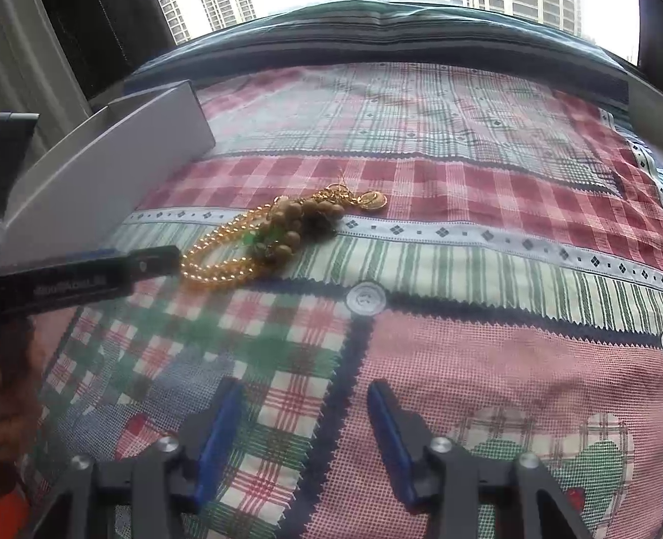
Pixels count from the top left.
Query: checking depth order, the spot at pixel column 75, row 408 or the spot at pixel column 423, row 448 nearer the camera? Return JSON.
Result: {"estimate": "spot at pixel column 423, row 448"}
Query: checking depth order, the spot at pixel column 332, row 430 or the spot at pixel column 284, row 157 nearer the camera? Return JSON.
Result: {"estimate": "spot at pixel column 332, row 430"}
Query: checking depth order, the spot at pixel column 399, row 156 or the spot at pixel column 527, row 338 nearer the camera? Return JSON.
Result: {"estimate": "spot at pixel column 527, row 338"}
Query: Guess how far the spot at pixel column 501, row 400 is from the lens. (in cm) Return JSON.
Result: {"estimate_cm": 12.9}
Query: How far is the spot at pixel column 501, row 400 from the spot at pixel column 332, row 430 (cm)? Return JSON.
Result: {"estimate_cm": 8.7}
